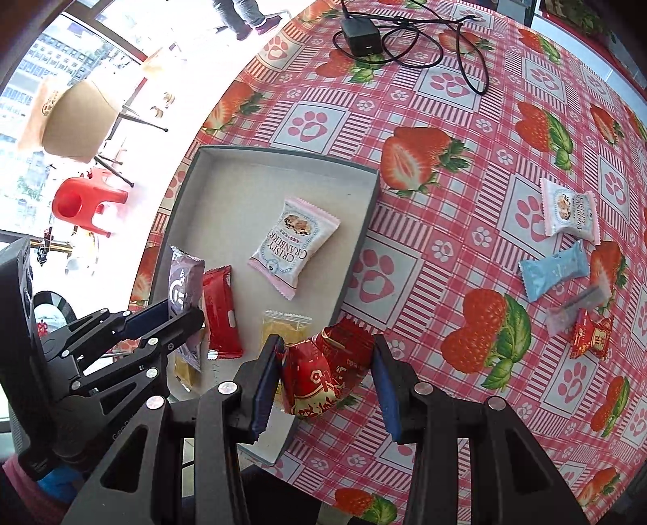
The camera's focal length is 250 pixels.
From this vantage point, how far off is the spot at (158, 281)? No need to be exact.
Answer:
About 0.25m
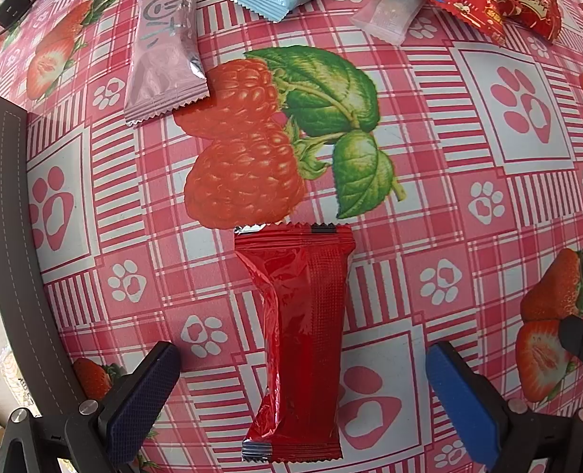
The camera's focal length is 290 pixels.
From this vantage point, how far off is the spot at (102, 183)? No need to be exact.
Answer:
About 0.11m
